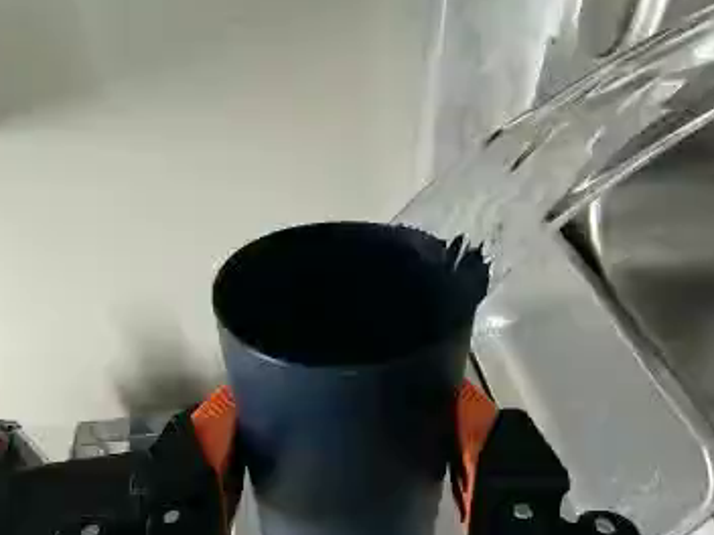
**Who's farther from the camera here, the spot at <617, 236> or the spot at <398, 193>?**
The spot at <398, 193>

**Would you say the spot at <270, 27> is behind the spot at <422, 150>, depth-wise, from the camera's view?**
No

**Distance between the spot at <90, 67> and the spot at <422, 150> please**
30.6 centimetres

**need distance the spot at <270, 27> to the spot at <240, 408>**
38.1 centimetres

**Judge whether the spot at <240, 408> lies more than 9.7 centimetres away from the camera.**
Yes

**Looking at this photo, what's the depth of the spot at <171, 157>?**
47.1 centimetres

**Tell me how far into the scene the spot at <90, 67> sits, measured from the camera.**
41.0 centimetres

